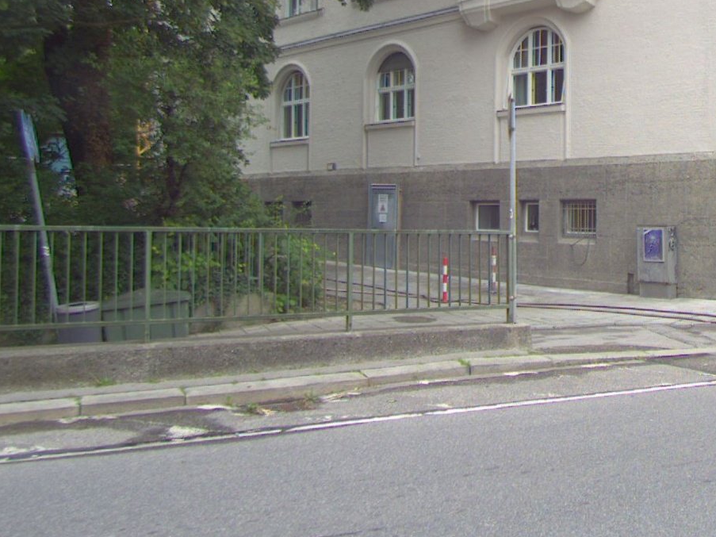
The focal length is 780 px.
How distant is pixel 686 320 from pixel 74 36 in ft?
38.3

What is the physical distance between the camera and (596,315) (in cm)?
1226

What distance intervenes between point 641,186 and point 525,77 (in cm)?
437

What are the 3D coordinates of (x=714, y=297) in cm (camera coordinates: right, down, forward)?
(670, 57, 1391)

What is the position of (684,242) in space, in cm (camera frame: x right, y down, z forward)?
(654, -46, 1486)

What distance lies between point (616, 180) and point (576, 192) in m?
1.09

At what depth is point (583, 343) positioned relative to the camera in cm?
884

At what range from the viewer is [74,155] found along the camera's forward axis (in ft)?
54.6

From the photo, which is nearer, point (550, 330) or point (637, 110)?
point (550, 330)

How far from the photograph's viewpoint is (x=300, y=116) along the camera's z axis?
25306 millimetres

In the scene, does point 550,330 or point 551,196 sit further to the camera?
point 551,196

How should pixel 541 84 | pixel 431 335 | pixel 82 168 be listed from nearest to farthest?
pixel 431 335 < pixel 82 168 < pixel 541 84

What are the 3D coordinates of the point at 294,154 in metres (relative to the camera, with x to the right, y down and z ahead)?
(-1.91, -3.44, 25.11)

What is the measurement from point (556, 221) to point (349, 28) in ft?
30.1

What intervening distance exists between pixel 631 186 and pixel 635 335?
23.5 ft

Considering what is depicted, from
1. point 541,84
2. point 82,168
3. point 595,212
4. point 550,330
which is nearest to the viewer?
point 550,330

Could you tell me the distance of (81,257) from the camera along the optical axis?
13.2m

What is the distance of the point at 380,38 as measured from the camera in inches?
856

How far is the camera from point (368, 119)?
875 inches

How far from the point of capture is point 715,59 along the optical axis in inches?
561

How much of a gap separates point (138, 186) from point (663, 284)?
996cm

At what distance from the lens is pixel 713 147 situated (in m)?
14.4
